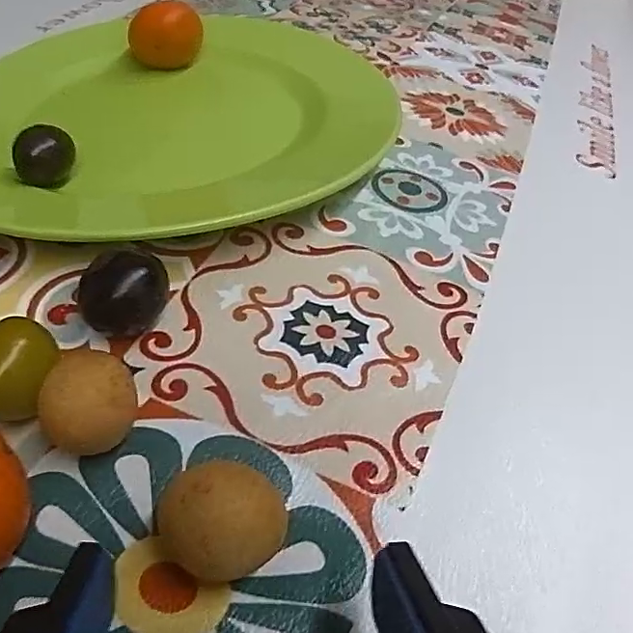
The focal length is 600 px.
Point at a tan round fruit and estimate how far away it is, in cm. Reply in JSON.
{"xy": [221, 520], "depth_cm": 12.5}
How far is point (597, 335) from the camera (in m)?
0.190
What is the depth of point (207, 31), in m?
0.300
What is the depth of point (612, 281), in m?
0.208
